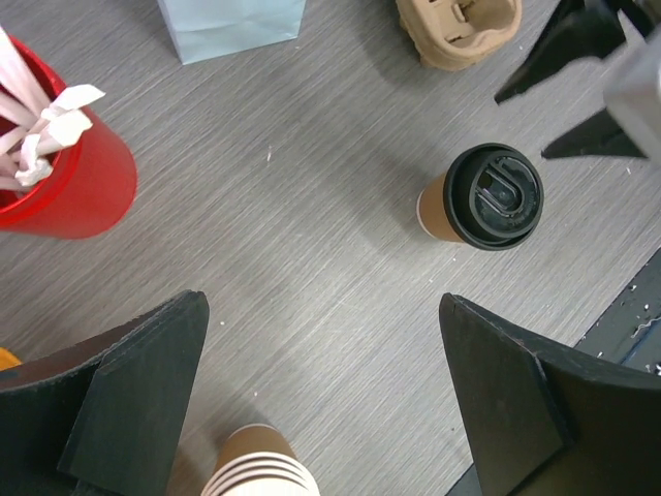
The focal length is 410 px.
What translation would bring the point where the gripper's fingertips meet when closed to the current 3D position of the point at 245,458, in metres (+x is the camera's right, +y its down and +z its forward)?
(-0.058, 0.129, 0.136)

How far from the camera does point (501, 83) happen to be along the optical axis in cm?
44.3

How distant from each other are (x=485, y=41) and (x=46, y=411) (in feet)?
1.355

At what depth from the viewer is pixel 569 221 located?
1.500ft

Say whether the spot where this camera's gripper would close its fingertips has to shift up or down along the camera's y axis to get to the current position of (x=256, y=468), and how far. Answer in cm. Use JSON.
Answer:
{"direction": "down", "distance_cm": 12.8}

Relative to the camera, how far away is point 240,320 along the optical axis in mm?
376

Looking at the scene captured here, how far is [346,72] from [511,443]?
0.384 metres

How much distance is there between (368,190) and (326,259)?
8.1cm

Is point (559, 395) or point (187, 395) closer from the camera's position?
point (559, 395)

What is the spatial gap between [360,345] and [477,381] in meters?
0.294

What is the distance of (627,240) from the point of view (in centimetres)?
47.4

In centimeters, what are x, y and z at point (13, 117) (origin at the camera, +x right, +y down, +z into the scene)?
(-19.5, -8.2, 24.7)

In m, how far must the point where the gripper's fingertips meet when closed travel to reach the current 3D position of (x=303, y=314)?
0.245

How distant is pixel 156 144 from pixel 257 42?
13.3 centimetres

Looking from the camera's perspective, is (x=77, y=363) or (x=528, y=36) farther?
(x=528, y=36)

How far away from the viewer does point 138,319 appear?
0.110m

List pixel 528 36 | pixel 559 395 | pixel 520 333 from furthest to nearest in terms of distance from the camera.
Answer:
pixel 528 36 > pixel 520 333 > pixel 559 395

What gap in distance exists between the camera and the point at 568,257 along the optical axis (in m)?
0.456

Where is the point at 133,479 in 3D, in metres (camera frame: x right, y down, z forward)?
(-0.046, 0.053, 0.093)

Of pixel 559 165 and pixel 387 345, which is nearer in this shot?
pixel 387 345

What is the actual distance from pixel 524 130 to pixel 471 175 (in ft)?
0.608

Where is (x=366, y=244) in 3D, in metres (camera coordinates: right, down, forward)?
(0.034, -0.006, 0.404)

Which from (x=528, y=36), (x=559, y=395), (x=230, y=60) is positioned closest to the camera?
(x=559, y=395)

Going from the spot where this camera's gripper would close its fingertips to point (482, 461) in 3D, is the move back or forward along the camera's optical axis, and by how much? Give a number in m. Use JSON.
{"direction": "back", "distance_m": 0.040}

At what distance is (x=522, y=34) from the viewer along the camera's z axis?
450mm

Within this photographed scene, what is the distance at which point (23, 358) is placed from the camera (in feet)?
1.104

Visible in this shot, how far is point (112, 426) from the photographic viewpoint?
0.083 m
